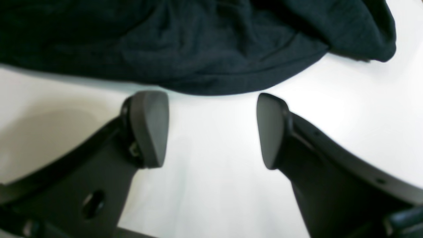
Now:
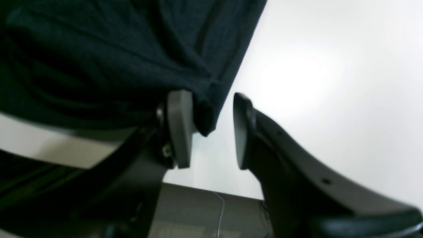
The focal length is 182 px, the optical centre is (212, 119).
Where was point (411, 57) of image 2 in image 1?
[419, 155]
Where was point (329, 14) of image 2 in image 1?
[358, 118]
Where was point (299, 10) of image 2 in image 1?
[335, 113]
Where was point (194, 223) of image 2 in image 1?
out of view
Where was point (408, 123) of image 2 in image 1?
hidden
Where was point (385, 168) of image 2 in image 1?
out of view
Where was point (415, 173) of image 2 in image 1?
out of view
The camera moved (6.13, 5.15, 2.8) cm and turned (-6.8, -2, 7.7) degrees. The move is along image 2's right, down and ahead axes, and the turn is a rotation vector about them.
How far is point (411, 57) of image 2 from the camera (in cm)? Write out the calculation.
Same point in image 1: (419, 155)
Lens distortion: too large to triangulate
Estimated depth ≈ 19.6 cm
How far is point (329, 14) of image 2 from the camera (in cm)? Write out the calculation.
Same point in image 1: (358, 118)
Lens distortion: small
Without the rotation = (358, 118) rotated by (6.8, 2, -7.7) degrees = (368, 75)
Shift in y = 75 - 14 = 61 px
Pixels from centre = 75 - 119 = -44 px
Depth = (focal length × move down - pixels from centre × move ahead) / shift = (182 × 5.15 - (-44) × 2.8) / 61 = (937.3 - (-123.2)) / 61 = 1060.5 / 61 = 17.4 cm
